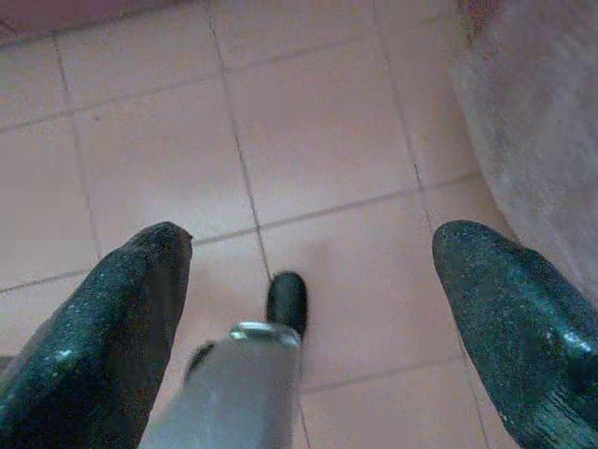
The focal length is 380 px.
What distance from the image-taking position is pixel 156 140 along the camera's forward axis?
69.0cm

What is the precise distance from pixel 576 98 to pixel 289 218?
17.13 inches

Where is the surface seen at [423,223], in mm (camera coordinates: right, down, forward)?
(220, 8, 649)

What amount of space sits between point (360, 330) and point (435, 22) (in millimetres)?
558

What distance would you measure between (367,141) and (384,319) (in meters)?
0.311

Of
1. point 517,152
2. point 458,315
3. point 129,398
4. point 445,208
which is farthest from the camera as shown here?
point 445,208

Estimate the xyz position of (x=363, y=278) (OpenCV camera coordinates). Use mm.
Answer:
(116, 104, 654)

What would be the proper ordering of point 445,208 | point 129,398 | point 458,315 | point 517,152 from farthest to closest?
point 445,208
point 517,152
point 458,315
point 129,398

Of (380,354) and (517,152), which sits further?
(380,354)

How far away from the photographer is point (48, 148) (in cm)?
70.6

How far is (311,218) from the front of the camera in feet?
2.185

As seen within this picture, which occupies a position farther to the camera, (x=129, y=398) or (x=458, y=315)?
(x=458, y=315)

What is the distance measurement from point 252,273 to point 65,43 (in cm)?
56.3

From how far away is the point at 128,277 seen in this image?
0.069 metres

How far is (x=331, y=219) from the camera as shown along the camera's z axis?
663 millimetres

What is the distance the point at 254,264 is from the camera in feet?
2.194

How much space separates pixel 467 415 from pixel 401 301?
0.224 metres

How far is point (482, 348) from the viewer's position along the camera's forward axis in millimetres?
77

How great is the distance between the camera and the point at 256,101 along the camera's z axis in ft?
2.237

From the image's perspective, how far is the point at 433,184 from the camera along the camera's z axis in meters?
0.651

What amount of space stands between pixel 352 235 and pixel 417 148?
18.9 cm

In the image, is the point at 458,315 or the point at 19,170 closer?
the point at 458,315

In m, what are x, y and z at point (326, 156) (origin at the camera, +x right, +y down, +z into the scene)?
(0.054, -0.110, 0.669)
